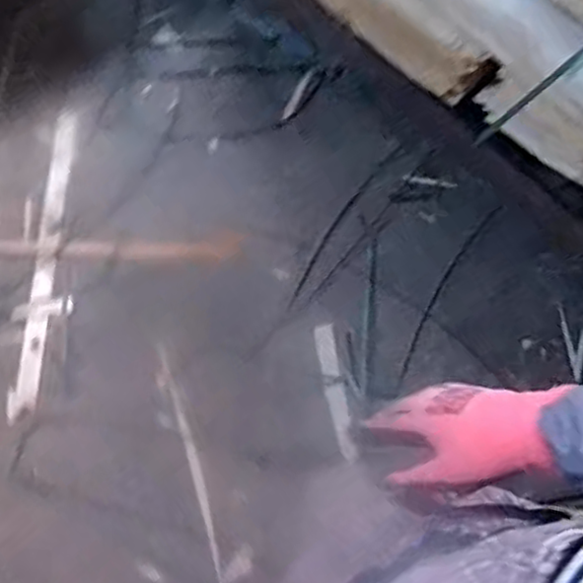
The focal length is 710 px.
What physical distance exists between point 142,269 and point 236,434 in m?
0.36

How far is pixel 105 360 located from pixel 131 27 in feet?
2.35

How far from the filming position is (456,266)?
4.640ft

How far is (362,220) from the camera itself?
1435mm

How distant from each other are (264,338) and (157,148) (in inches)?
17.30

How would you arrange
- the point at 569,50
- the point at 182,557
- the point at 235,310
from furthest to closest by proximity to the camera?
the point at 235,310
the point at 182,557
the point at 569,50

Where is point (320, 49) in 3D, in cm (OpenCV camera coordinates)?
(5.6, -49.3, 146.4)

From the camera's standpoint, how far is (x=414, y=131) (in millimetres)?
1463

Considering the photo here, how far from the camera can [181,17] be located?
148.8cm

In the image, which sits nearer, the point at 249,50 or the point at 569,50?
the point at 569,50

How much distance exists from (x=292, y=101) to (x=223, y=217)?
0.29m

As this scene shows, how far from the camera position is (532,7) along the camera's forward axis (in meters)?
0.91

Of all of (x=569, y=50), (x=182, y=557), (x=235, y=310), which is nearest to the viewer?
(x=569, y=50)

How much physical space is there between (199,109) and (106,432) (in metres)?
0.66

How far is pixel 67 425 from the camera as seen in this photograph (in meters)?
1.28

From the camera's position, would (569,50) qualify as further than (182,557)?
No

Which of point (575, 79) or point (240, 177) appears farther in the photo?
point (240, 177)

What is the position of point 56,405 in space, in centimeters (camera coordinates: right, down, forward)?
(-43.3, 21.1, 128.4)

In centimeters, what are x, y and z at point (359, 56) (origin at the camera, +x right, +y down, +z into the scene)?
(13.4, -47.2, 145.1)

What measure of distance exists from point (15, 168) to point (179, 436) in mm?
627

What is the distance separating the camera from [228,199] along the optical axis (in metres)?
1.43

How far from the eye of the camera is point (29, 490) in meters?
1.24

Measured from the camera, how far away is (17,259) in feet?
4.44
